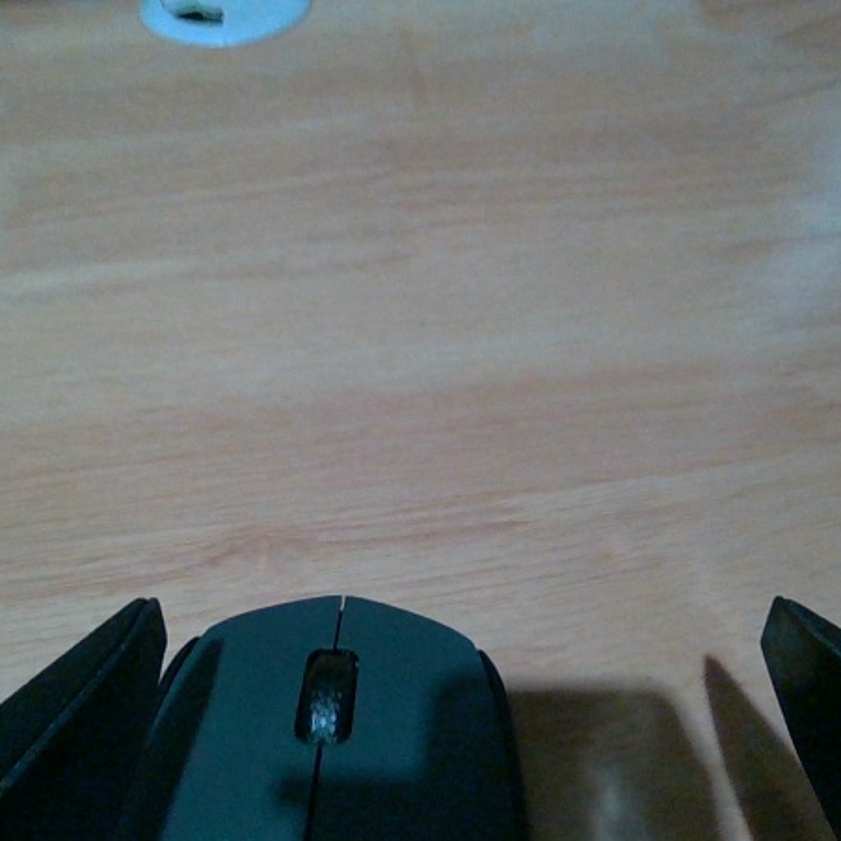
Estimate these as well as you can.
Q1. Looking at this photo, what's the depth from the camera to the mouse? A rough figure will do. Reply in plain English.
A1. The distance from the camera to the mouse is 106 millimetres.

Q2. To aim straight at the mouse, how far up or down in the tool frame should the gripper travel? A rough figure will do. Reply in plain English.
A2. In the end effector frame, the vertical misalignment between the approach axis and the mouse is 20 millimetres down.

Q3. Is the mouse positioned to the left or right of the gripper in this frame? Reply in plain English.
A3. The lateral correction needed for the mouse is to the left.

